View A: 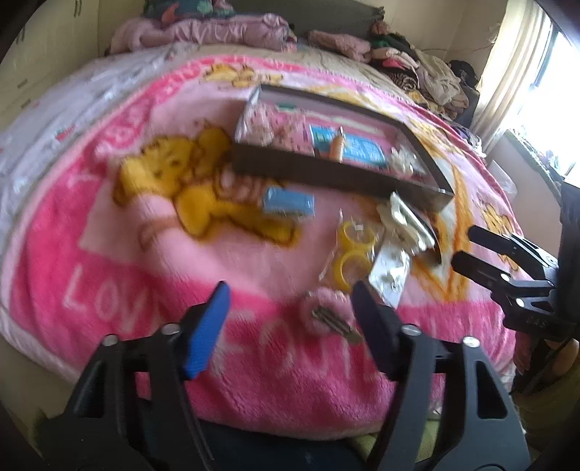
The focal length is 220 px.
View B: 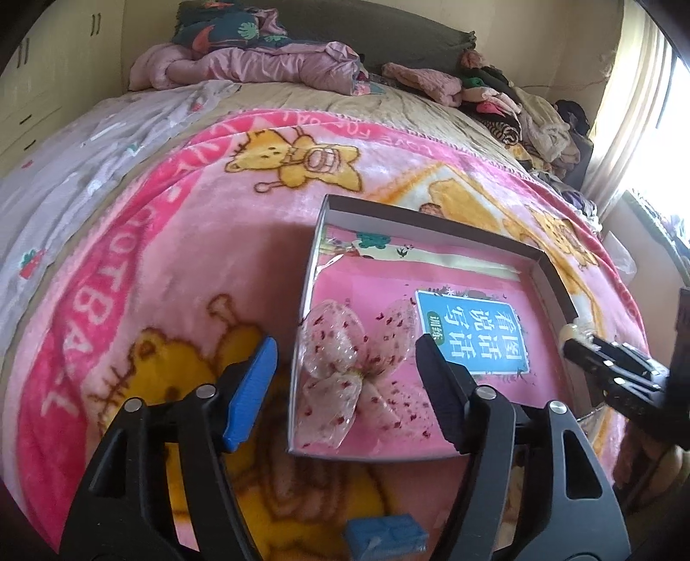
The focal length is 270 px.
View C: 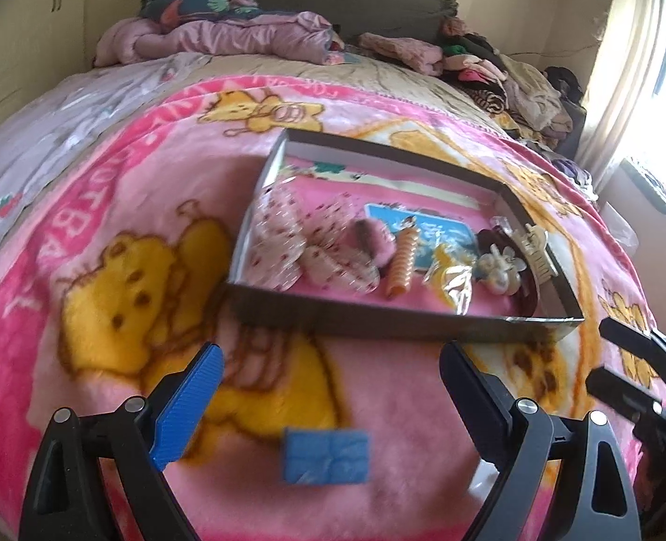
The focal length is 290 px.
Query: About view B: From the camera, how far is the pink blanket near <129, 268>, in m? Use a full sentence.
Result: The pink blanket near <129, 268> appears at a camera distance of 0.189m.
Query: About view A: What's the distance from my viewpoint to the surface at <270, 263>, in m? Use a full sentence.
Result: From where the picture was taken, the surface at <270, 263> is about 0.184m away.
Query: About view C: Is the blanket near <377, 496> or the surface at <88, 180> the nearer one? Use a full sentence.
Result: Between the blanket near <377, 496> and the surface at <88, 180>, the one that comes first in depth is the blanket near <377, 496>.
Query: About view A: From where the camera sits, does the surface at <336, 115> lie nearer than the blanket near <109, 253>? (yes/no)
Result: No
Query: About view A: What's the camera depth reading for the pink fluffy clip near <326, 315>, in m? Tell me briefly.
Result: The pink fluffy clip near <326, 315> sits 0.143m from the camera.
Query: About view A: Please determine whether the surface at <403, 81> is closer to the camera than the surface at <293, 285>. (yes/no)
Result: No
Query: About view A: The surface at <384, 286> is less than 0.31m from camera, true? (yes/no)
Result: Yes
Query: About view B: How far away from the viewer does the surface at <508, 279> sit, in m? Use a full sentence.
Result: Looking through the camera, the surface at <508, 279> is about 0.289m away.
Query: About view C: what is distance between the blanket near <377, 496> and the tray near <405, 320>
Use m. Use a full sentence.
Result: Between the blanket near <377, 496> and the tray near <405, 320>, the distance is 0.109m.
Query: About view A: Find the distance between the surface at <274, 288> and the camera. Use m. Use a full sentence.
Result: The distance from the camera to the surface at <274, 288> comes out to 0.172m.
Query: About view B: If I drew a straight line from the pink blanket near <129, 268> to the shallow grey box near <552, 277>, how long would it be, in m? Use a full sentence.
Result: In the real scene, the pink blanket near <129, 268> and the shallow grey box near <552, 277> are separated by 0.482m, point to point.
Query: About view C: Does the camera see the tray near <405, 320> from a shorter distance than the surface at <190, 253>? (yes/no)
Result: Yes
